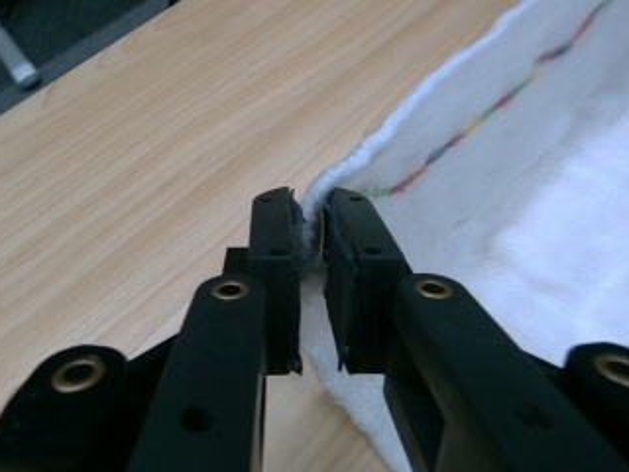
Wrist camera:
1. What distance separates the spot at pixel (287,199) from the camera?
about 10.6 cm
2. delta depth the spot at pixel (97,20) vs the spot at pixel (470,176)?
about 127.8 cm
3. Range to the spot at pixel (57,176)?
about 22.0 cm
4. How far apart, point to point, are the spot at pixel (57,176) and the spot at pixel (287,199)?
about 17.6 cm
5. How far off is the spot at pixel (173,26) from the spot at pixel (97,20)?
about 148.0 cm
